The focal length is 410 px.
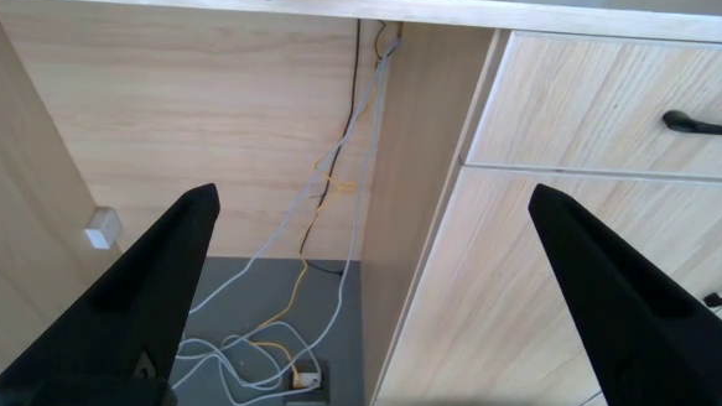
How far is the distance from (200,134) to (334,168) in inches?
12.96

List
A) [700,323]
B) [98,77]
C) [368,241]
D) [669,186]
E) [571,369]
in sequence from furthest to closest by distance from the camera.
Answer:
[368,241] > [98,77] > [571,369] > [669,186] > [700,323]

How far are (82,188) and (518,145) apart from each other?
1.105 metres

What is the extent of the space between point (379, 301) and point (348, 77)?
1.516 feet

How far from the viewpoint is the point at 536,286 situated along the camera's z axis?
0.477m

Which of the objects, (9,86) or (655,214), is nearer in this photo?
(655,214)

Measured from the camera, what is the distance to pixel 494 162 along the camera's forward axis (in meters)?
0.347

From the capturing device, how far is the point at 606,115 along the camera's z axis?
0.313 m

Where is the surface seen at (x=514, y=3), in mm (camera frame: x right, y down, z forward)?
(90, -117, 256)

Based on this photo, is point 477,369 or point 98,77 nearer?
point 477,369

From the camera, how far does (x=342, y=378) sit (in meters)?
1.085

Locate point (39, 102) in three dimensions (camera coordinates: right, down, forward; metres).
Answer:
(-0.698, -0.219, 0.902)

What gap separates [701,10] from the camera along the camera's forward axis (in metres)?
0.266

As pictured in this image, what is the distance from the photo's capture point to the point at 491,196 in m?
0.373

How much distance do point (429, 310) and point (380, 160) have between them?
47.1 cm

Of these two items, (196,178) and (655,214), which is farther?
(196,178)

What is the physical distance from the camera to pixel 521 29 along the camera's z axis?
26.4 centimetres

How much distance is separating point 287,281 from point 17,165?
0.704 m

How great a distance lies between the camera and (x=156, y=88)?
901mm

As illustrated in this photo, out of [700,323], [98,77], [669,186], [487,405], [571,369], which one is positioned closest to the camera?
[700,323]

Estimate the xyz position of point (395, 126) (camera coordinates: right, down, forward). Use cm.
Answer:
(6.2, -13.3, 76.5)

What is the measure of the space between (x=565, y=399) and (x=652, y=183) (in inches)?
20.63

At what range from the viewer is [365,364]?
102.4 centimetres
